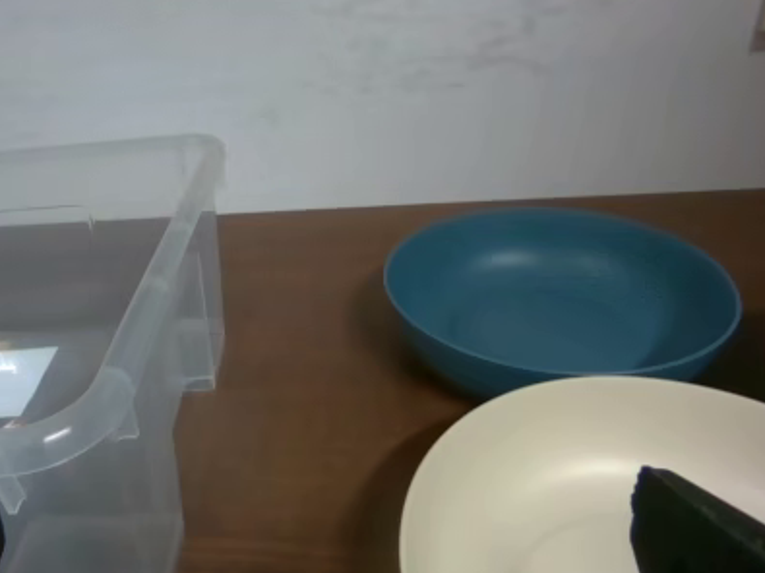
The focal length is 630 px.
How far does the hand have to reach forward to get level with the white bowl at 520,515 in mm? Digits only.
140
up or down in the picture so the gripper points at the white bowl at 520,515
down
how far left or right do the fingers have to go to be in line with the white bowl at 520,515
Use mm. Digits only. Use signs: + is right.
98
